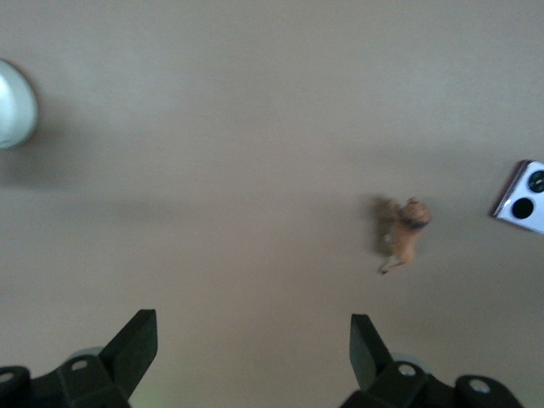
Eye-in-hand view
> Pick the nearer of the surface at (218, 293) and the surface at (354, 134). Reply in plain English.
Checking the surface at (218, 293) against the surface at (354, 134), the one with less depth is the surface at (354, 134).
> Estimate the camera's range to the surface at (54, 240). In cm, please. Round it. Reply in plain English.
Measured from the camera, the surface at (54, 240) is 48 cm away.
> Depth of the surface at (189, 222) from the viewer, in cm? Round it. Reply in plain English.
The distance between the camera and the surface at (189, 222) comes out to 47 cm.
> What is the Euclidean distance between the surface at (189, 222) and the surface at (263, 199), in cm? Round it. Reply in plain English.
The actual distance between the surface at (189, 222) and the surface at (263, 199) is close to 11 cm.
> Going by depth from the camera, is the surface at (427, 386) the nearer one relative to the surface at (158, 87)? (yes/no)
Yes.
